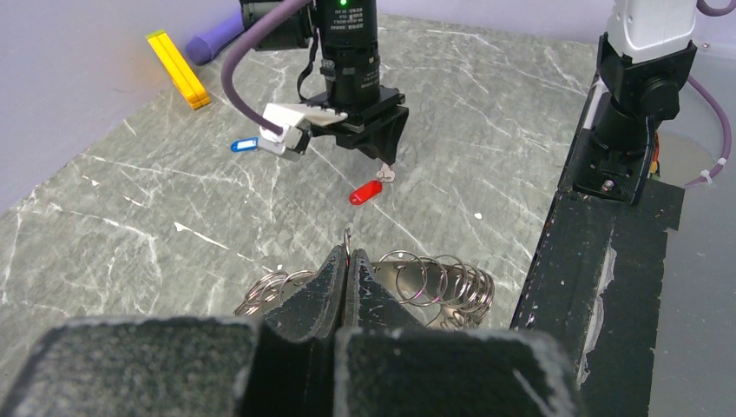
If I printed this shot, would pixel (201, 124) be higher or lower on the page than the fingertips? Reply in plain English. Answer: Pixel (201, 124) is higher in the shot.
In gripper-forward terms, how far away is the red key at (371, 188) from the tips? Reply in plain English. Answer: Along where the gripper points, the separation between its tips and the red key at (371, 188) is 0.254m.
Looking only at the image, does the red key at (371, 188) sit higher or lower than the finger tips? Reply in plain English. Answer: In the image, the red key at (371, 188) appears higher than the finger tips.
